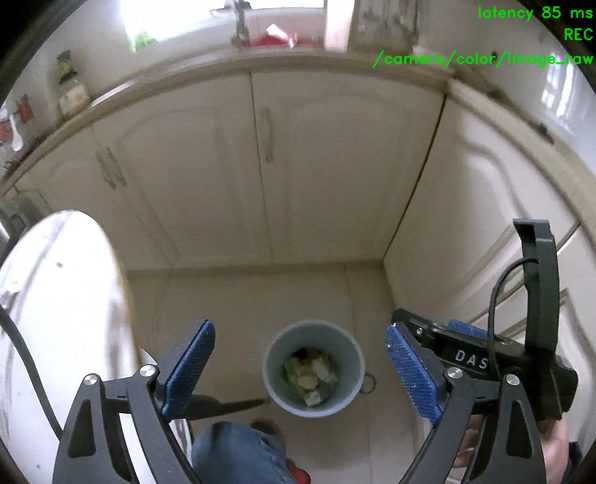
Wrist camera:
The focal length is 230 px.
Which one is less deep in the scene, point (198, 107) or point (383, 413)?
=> point (198, 107)
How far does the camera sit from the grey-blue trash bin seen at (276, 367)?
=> about 660 mm
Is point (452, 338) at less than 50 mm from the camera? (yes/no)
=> no
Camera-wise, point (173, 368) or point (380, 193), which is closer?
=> point (173, 368)
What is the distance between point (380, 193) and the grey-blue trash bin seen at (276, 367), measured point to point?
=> about 591 mm
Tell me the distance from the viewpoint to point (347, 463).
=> about 602 mm
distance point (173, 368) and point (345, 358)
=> about 692 mm
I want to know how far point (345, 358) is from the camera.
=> about 684 mm
